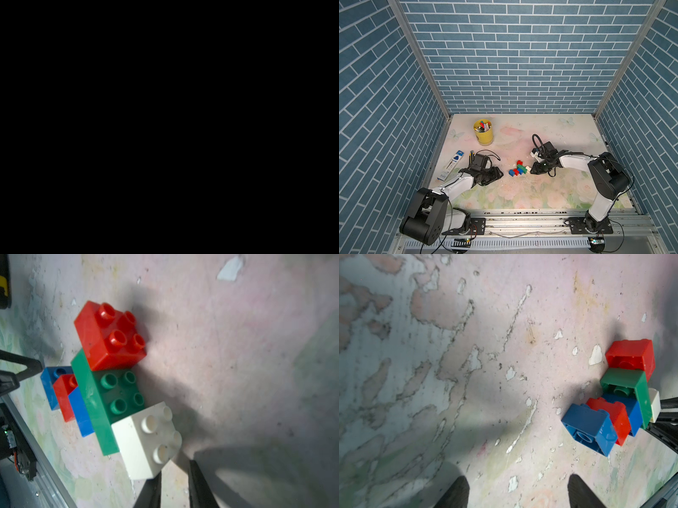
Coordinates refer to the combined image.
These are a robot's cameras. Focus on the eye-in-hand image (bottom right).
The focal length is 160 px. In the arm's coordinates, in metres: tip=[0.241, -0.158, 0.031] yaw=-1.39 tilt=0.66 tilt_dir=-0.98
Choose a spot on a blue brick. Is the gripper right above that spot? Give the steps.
Blue brick: pixel (588, 427)
Where the gripper would land: (501, 458)
Error right in the image ≈ 0.063 m
Error up in the image ≈ 0.012 m
Image right, in the arm's axes = (cos(yaw), sin(yaw)) = (cos(-1.39), sin(-1.39)) = (0.180, -0.984)
Image up, in the arm's axes = (-sin(yaw), cos(yaw)) = (0.984, 0.180)
Move = error right × image right + error up × image up = 0.063 × (0.180, -0.984) + 0.012 × (0.984, 0.180) = (0.023, -0.060) m
New position = tip + move = (0.241, -0.158) + (0.023, -0.060) = (0.264, -0.218) m
Distance to move = √(0.023² + (-0.060)²) = 0.064 m
Lined up (within 0.02 m)? 0.064 ≥ 0.02, so no
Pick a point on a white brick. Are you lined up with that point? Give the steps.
White brick: pixel (654, 404)
Where the gripper would land: (501, 458)
Error right in the image ≈ 0.154 m
Error up in the image ≈ 0.015 m
Image right, in the arm's axes = (cos(yaw), sin(yaw)) = (cos(-1.39), sin(-1.39)) = (0.180, -0.984)
Image up, in the arm's axes = (-sin(yaw), cos(yaw)) = (0.984, 0.180)
Move = error right × image right + error up × image up = 0.154 × (0.180, -0.984) + 0.015 × (0.984, 0.180) = (0.042, -0.149) m
New position = tip + move = (0.241, -0.158) + (0.042, -0.149) = (0.283, -0.307) m
Distance to move = √(0.042² + (-0.149)²) = 0.155 m
Lined up (within 0.02 m)? 0.155 ≥ 0.02, so no
